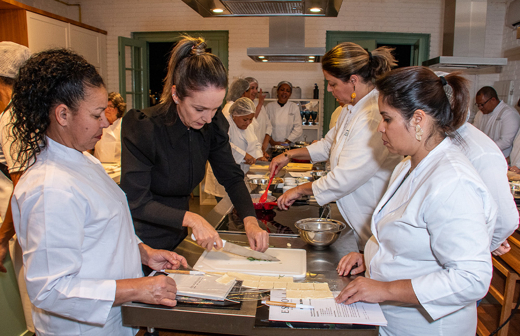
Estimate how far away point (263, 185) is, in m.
2.98
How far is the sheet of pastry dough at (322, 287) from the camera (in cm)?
127.6
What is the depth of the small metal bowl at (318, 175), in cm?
339.8
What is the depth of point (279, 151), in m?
5.24
